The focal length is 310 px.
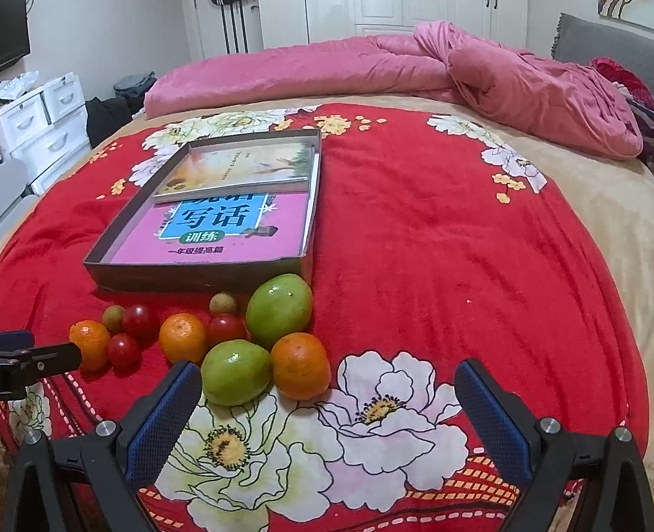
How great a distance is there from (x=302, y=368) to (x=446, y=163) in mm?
330

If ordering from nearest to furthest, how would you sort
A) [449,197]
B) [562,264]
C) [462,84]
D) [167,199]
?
[562,264], [449,197], [167,199], [462,84]

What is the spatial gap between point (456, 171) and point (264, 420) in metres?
0.349

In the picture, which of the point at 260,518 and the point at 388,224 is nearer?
the point at 260,518

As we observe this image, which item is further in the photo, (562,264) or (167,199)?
(167,199)

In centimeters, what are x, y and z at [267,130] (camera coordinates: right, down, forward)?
(-10.7, -24.3, 50.4)

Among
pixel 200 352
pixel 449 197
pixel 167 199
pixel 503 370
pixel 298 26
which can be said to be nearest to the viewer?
pixel 503 370

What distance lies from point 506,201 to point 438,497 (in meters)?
0.303

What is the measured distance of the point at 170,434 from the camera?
0.075 m

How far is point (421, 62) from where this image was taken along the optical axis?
0.672 metres

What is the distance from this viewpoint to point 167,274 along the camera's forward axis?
0.227 metres

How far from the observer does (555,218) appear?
264 millimetres

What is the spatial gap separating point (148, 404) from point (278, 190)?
0.991ft

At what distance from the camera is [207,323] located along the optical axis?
21.8 cm

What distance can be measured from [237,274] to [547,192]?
1.193ft

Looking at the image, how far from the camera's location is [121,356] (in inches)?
7.34

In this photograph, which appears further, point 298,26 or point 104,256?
point 298,26

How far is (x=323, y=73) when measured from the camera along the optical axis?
68.8 centimetres

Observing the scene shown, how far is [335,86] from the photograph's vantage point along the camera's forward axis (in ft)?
2.301

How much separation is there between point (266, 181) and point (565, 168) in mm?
508

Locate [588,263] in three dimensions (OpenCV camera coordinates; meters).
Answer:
(0.250, -0.004, 0.213)

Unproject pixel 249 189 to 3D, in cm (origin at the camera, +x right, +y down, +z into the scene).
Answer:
(-9.1, -9.0, 34.5)

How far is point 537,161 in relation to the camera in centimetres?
41.5
